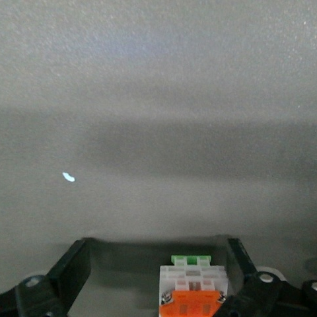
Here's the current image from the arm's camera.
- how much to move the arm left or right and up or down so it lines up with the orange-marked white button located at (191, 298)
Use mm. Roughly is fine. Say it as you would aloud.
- right nineteen millimetres, then down five millimetres
